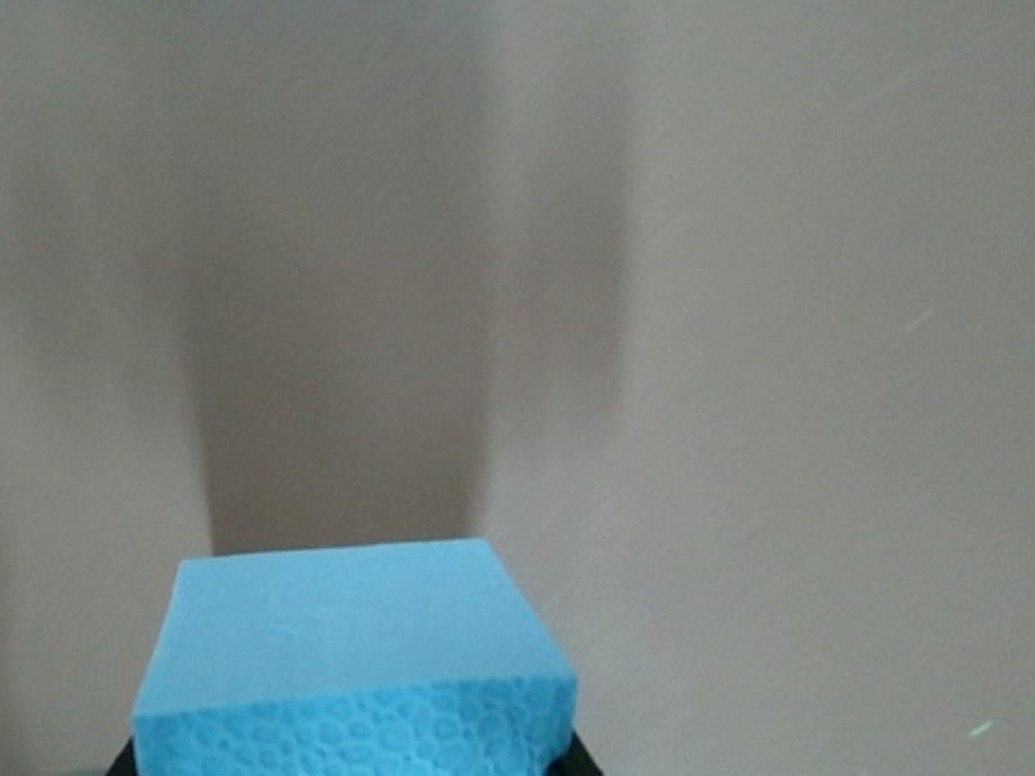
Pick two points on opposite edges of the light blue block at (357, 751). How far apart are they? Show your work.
Physical size ≈ 5.9 cm
Opposite edges: (136, 751), (561, 751)
Size in pixels = 561 − 136 = 425 px
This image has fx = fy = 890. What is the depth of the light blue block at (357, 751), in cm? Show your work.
Depth = focal length × physical size ÷ size in pixels = 890 × 5.9 ÷ 425 = 12.4 cm
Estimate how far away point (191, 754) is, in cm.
11.4
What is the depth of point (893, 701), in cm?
22.5
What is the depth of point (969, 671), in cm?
22.3
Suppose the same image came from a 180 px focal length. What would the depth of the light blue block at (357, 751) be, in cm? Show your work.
Depth = focal length × physical size ÷ size in pixels = 180 × 5.9 ÷ 425 = 2.5 cm
